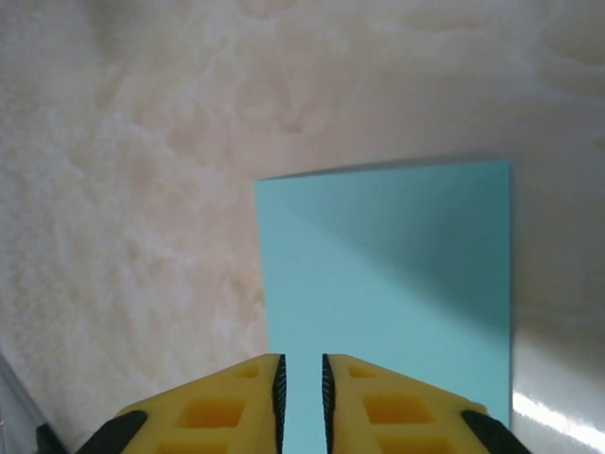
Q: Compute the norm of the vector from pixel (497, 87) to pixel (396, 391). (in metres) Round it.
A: 0.08 m
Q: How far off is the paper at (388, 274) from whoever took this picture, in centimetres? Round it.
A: 12 cm
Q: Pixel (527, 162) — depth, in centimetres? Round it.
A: 9 cm
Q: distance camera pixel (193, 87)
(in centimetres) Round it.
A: 17 cm
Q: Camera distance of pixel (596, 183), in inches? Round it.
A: 3 in
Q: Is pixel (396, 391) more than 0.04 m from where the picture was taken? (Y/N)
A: Y
